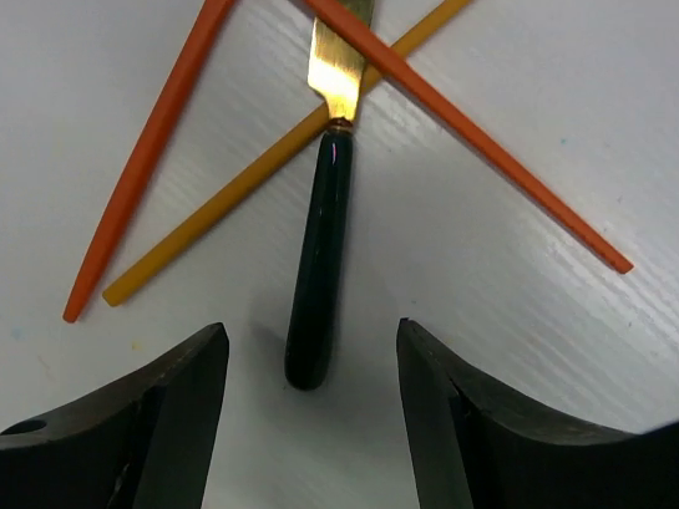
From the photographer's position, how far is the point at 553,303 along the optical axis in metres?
0.149

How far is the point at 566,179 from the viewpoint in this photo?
0.144 metres

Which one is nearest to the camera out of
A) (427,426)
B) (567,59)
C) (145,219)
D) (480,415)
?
(480,415)

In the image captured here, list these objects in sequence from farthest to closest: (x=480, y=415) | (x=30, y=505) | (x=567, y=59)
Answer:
(x=567, y=59), (x=480, y=415), (x=30, y=505)

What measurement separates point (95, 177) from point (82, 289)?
3.9cm

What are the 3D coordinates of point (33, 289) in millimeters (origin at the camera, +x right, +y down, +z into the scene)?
(-111, 13, 174)

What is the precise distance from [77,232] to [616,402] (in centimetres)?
18.5

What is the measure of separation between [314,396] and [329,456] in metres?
0.022

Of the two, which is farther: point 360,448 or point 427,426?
point 360,448

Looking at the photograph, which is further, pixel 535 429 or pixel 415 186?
pixel 415 186

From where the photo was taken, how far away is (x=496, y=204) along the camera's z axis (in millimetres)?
147

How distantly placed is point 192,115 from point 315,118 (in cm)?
4.0

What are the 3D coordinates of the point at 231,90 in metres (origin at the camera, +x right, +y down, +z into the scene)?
(-0.034, -0.051, 0.153)

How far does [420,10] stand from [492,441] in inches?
4.82

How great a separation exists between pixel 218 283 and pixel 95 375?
0.201ft

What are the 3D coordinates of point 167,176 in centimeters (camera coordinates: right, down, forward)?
(-5.6, -2.6, 16.1)

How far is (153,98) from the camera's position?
15.7cm

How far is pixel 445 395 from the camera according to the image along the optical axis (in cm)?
8.9

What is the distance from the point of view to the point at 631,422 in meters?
0.152

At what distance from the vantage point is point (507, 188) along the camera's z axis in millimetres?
146

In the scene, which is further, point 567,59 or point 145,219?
point 145,219

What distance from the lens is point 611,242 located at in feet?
0.474

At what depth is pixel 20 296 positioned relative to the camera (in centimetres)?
17.5
